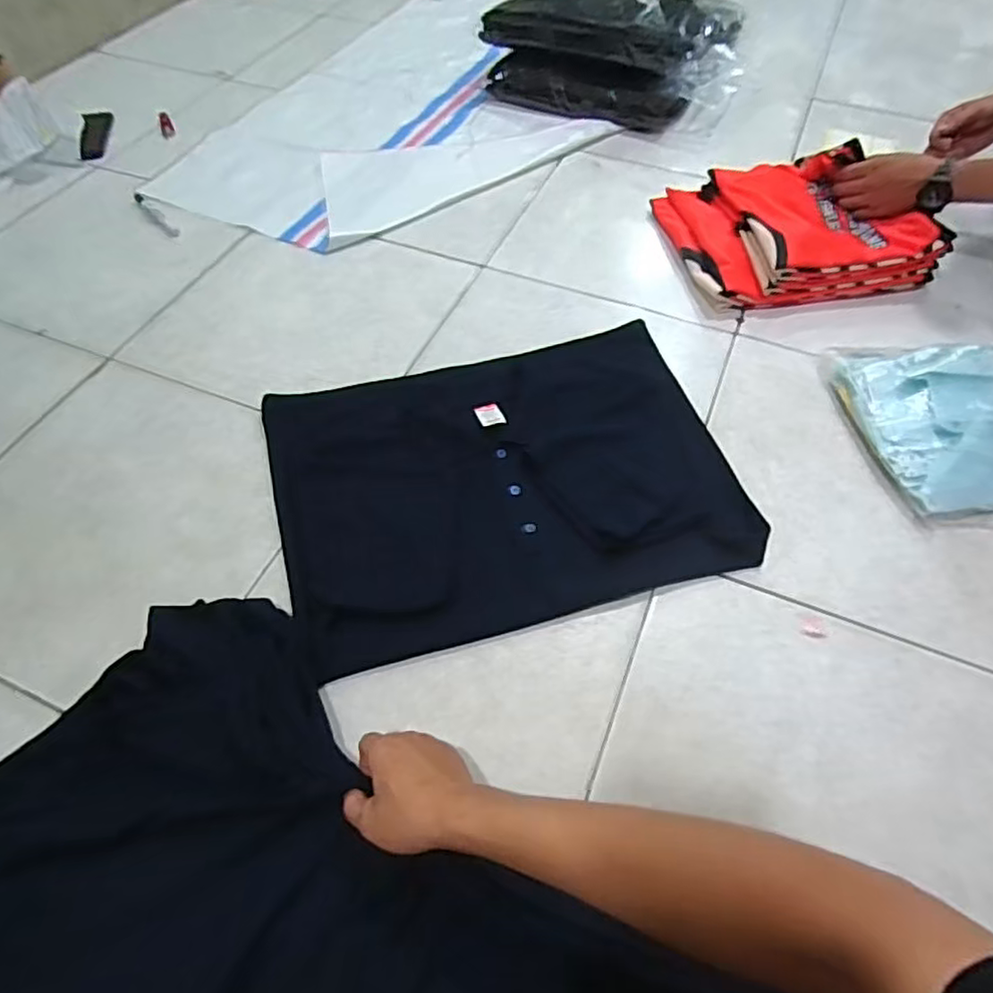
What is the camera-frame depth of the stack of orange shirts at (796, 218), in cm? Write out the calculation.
Opposite edges: (694, 285), (950, 230)
Real span across the view ≈ 40.2 cm
Span in pixels = √((950 - 694)² + (285 - 230)²) = 262 px
Focal length ≈ 630 px
Depth = focal length · real span / span in pixels = 630 · 40.2 / 262 = 96.7 cm
